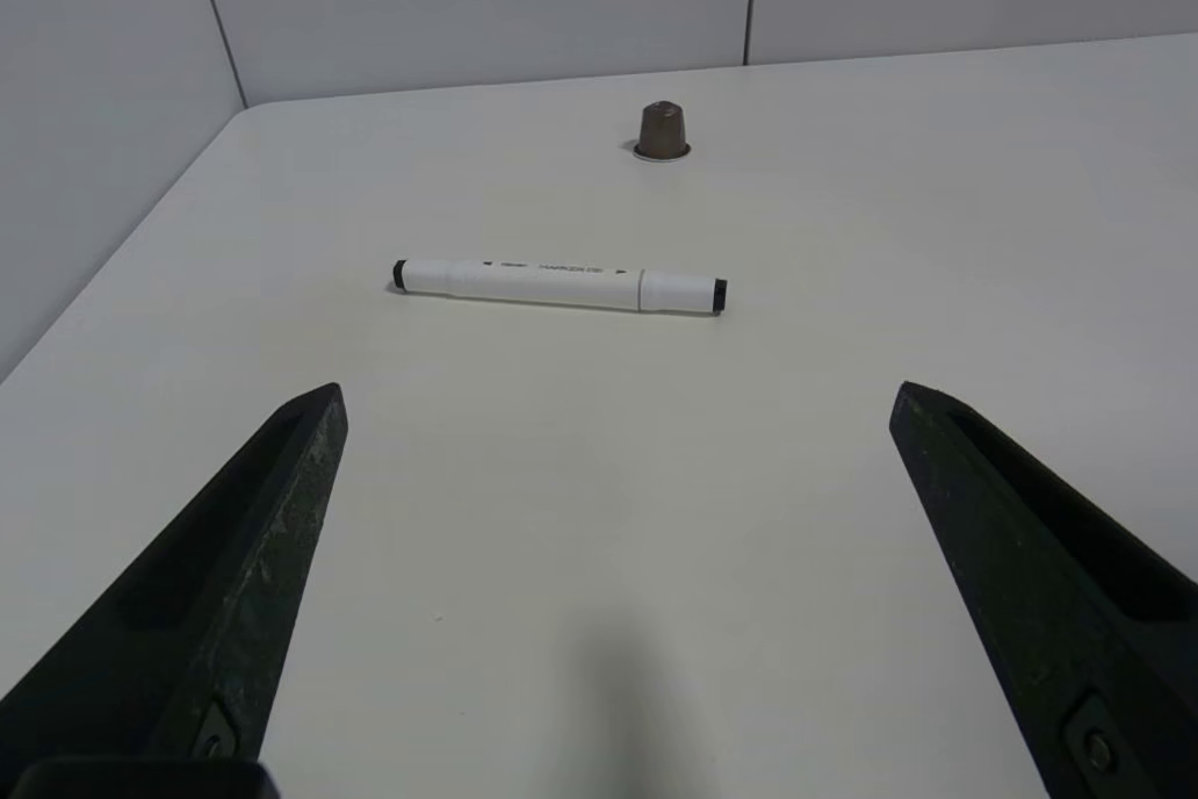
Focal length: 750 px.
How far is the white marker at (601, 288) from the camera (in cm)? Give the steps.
True size ≈ 17.2 cm
Edge pixels: (393, 274), (726, 297)
Size in the image = sqrt((726 - 393)^2 + (297 - 274)^2) = 334 px
Depth = focal length * true size / size in the image = 750 * 17.2 / 334 = 38.6 cm
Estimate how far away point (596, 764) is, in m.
0.215
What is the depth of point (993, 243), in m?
0.392
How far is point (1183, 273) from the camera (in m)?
0.357
